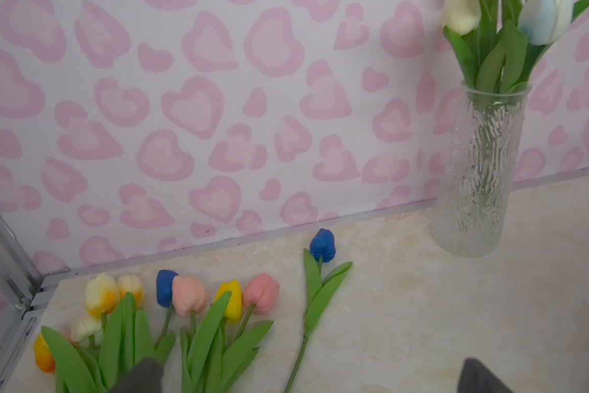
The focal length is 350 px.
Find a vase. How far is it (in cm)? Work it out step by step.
Position in the image: (478, 177)
Endpoints: (459, 255), (496, 93)
Apparent size = sqrt((496 - 459)**2 + (255 - 93)**2) = 166 px
True size ~ 19.6 cm
Distance from the camera = focal length * true size / apparent size = 350 * 19.6 / 166 = 41.3 cm
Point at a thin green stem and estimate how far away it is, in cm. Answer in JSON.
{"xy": [289, 383], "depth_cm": 33.4}
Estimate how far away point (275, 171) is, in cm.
49.1
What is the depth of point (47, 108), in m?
0.400
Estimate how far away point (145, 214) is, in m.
0.491
